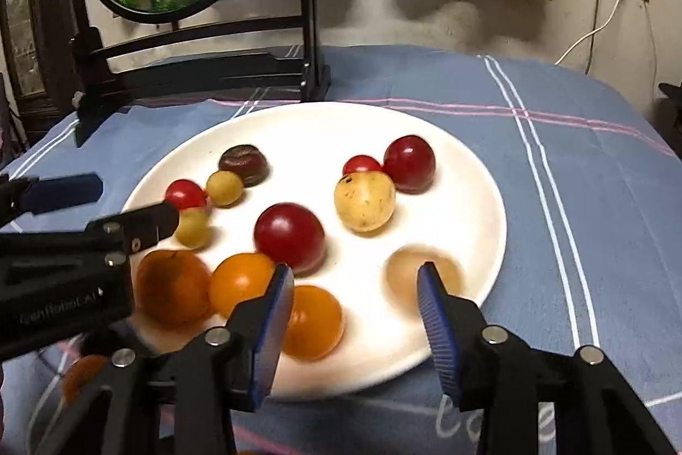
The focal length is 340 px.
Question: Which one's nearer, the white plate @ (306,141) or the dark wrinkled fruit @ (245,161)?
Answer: The dark wrinkled fruit

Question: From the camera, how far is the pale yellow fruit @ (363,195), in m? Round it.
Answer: 0.20 m

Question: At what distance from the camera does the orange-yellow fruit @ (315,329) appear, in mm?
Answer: 132 mm

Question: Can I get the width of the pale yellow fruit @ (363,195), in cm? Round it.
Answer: 4 cm

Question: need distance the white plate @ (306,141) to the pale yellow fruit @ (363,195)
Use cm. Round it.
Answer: 11 cm

